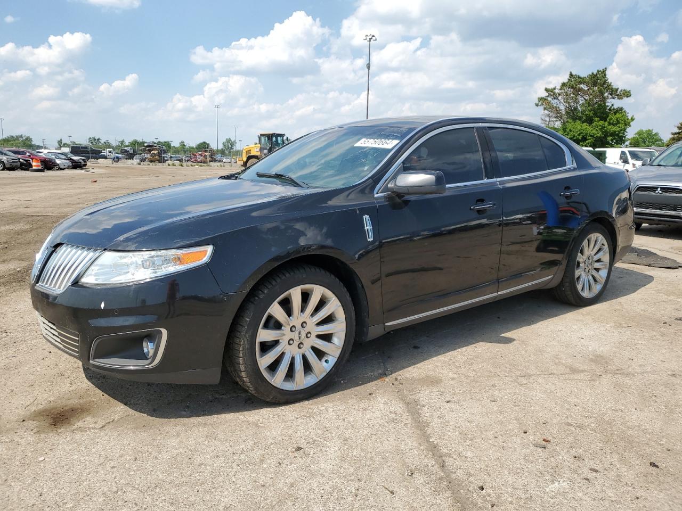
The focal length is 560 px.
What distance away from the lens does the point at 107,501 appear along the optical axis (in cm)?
230

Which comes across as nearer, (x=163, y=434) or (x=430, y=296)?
(x=163, y=434)

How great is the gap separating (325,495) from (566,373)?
198 cm

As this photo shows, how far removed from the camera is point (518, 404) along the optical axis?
3.18 m

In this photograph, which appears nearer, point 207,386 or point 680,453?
point 680,453

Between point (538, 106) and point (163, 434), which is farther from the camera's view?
point (538, 106)

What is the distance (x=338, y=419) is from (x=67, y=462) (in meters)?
1.31

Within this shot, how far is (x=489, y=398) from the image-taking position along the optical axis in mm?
3250

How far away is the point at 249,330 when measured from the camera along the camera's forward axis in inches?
115

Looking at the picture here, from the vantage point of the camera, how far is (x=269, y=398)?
3094 millimetres

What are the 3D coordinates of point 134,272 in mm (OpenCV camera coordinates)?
(-1001, 81, 2734)

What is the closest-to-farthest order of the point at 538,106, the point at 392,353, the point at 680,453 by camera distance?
the point at 680,453 → the point at 392,353 → the point at 538,106

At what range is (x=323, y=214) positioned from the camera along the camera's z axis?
3.21m

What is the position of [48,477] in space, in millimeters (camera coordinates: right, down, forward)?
(-1277, 968, 2461)

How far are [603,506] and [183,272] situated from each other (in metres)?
2.11

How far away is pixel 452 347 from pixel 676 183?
6.47 metres

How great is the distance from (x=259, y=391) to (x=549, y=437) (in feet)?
4.94

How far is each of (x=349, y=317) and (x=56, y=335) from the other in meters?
1.58

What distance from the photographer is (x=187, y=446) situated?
273 cm

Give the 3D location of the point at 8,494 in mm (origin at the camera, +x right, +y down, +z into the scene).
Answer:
(-1376, 990, 2336)

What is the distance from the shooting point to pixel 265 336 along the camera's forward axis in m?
3.00

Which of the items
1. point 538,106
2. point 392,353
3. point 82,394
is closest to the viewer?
point 82,394

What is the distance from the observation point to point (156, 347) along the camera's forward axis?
276cm
